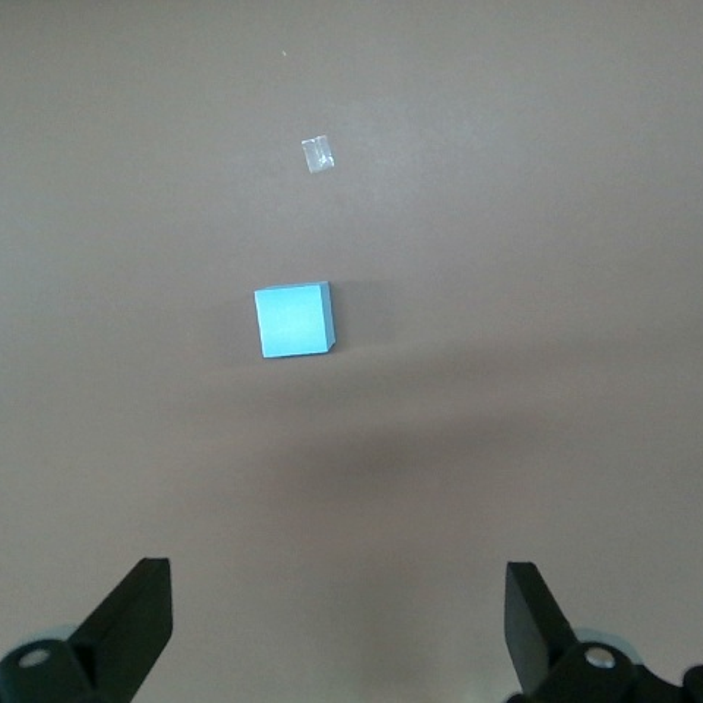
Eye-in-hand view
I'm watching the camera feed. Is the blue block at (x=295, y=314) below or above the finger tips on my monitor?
In the picture, the blue block at (x=295, y=314) is above the finger tips.
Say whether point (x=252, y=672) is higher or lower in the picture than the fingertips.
In the picture, point (x=252, y=672) appears lower than the fingertips.
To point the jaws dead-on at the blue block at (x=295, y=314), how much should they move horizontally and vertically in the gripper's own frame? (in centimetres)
Move 6.4 cm to the left and 7.1 cm up.
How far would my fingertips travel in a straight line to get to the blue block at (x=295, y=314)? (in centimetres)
The blue block at (x=295, y=314) is 37.1 cm away.
